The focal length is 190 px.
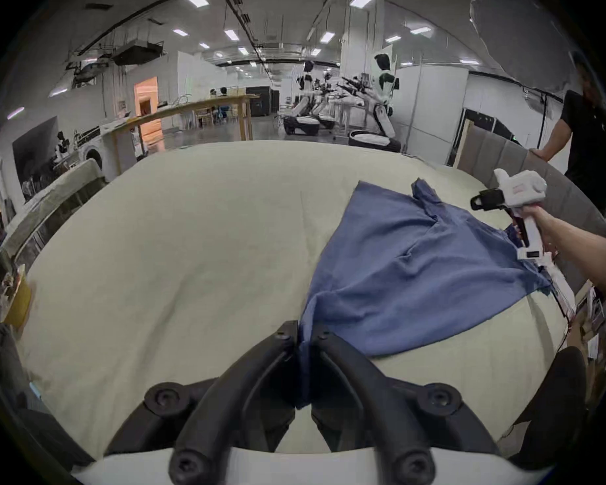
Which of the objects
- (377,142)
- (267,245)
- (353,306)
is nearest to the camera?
(353,306)

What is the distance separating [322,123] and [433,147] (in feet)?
8.979

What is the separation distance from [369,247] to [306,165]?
40.9cm

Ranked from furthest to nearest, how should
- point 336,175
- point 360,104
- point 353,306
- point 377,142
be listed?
point 360,104 → point 377,142 → point 336,175 → point 353,306

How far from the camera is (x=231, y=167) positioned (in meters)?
0.532

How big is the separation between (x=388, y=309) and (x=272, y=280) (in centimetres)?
13.7

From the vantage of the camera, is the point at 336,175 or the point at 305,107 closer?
the point at 336,175

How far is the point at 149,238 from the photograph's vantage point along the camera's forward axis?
0.266m

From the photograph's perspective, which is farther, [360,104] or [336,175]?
[360,104]

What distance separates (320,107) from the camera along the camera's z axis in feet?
12.757

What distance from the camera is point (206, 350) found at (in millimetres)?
148

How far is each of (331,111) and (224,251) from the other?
16.462 ft

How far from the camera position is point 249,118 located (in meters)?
1.859

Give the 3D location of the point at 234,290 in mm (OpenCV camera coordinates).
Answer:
(-81, 57, 207)

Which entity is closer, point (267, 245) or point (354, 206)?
point (267, 245)

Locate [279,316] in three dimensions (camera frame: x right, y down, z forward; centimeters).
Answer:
(-2.5, 7.7, 18.5)

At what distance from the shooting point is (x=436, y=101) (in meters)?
1.811

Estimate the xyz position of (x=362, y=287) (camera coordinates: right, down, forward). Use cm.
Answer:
(6.2, 4.6, 18.5)

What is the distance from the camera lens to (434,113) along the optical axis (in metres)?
1.948

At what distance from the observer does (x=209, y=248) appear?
0.841 feet

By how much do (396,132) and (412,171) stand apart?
3.269 metres

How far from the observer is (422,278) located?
0.205 metres

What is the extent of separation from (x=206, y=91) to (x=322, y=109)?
359.8 cm
